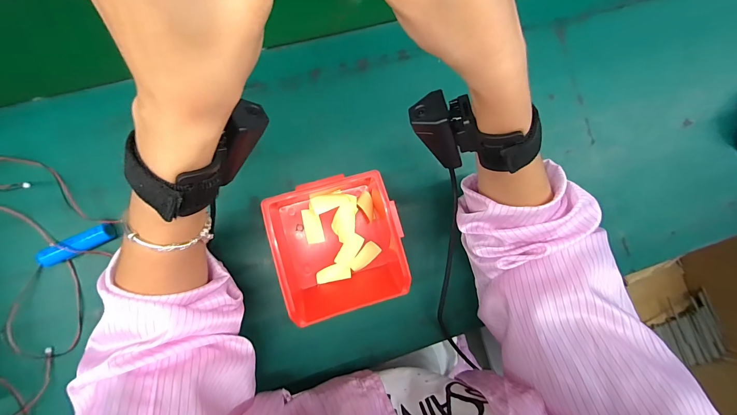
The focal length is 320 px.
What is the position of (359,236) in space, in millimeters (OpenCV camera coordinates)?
(-11, 33, 372)

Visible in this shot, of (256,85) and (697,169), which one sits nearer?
(256,85)

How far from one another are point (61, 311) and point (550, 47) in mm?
655

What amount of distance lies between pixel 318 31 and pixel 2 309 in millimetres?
449

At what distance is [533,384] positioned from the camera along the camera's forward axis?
0.849 ft

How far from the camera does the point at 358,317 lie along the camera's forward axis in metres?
0.385

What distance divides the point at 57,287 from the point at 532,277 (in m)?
0.480

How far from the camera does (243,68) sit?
15.7cm

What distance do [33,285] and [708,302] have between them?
1.152 metres

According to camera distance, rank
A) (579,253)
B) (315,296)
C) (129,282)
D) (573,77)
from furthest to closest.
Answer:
(573,77) > (315,296) > (579,253) > (129,282)

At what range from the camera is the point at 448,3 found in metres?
0.150

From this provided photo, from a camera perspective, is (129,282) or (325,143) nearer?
(129,282)

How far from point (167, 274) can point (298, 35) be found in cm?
30.0

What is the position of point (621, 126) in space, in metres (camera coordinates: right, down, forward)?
(0.341, -0.109, 0.434)

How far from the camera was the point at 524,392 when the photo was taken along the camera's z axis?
25.3 cm

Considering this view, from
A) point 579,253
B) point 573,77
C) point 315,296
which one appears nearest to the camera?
point 579,253

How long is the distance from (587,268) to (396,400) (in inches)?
8.16

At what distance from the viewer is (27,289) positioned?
33.3cm

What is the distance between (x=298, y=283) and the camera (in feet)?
1.199

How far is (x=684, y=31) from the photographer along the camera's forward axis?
1.454ft

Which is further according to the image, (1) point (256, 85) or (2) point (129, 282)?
(1) point (256, 85)

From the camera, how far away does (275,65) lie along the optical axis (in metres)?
0.376

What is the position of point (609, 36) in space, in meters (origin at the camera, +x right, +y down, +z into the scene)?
(0.330, -0.235, 0.439)
